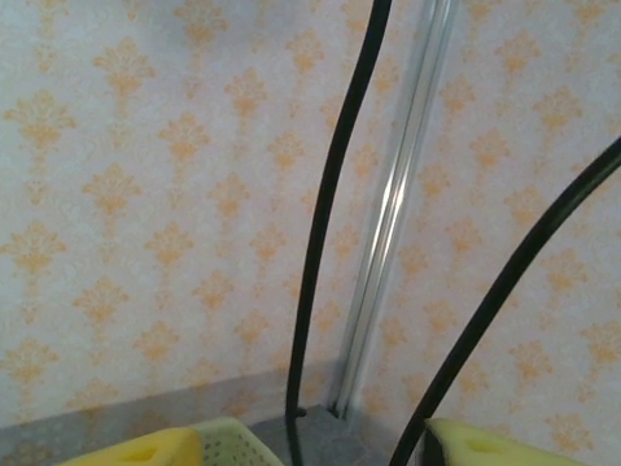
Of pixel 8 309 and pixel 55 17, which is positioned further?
pixel 8 309

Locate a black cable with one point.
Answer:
(327, 207)

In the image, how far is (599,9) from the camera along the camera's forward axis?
59.1 centimetres

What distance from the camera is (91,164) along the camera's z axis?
50.2cm

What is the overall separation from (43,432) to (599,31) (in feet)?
2.535

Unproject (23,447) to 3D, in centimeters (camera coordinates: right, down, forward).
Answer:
(-31.3, 23.4, 53.9)

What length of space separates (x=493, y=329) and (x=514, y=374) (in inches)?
2.52

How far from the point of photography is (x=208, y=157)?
0.584 m

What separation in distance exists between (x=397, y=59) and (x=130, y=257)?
45.0 cm

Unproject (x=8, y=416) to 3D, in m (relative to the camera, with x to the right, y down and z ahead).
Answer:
(-0.316, 0.191, 0.518)

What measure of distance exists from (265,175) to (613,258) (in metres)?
0.419

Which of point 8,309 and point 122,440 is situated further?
point 122,440

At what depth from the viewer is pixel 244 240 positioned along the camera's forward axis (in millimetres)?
653

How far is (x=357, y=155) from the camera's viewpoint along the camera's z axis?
733mm

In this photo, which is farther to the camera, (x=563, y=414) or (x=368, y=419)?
(x=368, y=419)

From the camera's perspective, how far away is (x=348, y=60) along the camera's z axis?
671mm

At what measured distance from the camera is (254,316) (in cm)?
70.5

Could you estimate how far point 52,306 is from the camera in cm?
51.7
